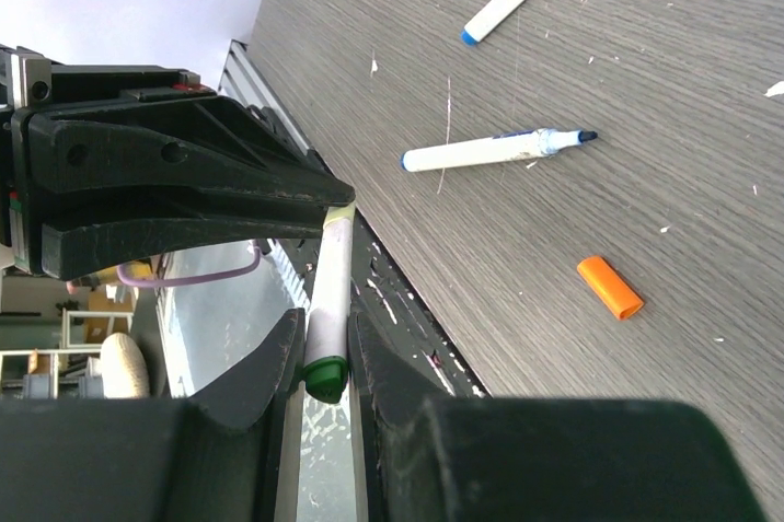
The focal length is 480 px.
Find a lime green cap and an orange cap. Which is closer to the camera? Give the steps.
Lime green cap: pixel (325, 373), depth ≈ 11.4 cm
Orange cap: pixel (622, 300), depth ≈ 20.8 cm
Comparison: 11.4 < 20.8
Closer: lime green cap
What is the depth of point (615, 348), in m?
0.22
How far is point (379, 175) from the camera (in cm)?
38.0
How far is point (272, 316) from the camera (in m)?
0.52
